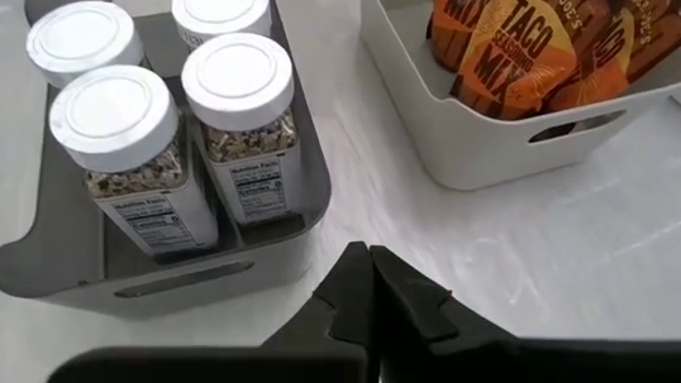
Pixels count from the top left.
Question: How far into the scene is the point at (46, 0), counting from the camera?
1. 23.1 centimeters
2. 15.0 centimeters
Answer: 1. 23.1 centimeters

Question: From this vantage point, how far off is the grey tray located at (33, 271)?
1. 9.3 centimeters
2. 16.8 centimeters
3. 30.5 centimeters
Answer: 2. 16.8 centimeters

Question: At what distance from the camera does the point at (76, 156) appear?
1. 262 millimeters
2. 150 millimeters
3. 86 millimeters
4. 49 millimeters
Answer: 2. 150 millimeters

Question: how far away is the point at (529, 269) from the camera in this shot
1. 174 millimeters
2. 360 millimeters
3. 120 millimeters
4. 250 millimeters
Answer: 4. 250 millimeters

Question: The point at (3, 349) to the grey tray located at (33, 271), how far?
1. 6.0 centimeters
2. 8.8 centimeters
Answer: 2. 8.8 centimeters

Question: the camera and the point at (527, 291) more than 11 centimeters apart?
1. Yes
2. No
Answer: 1. Yes

